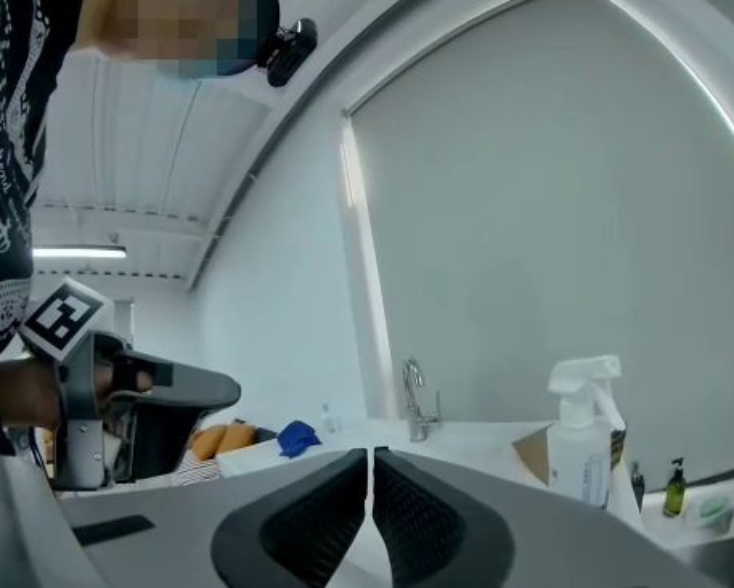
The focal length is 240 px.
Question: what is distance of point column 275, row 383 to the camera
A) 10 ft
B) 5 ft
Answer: B)

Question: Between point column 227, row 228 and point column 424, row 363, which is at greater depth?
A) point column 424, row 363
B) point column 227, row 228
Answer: B)

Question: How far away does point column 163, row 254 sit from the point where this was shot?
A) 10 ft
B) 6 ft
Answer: A)

